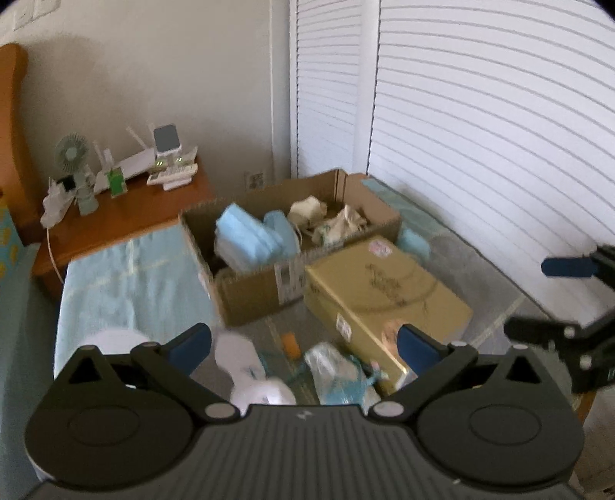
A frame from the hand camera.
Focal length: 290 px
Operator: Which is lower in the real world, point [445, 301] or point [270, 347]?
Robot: point [270, 347]
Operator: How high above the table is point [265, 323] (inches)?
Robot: 0.0
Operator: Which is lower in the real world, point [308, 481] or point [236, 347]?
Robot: point [236, 347]
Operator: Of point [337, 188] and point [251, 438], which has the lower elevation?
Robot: point [337, 188]
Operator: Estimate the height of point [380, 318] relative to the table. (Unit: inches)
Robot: 2.4
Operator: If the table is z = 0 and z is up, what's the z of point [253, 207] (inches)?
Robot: 1.7
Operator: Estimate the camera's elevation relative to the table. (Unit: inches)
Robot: 9.5
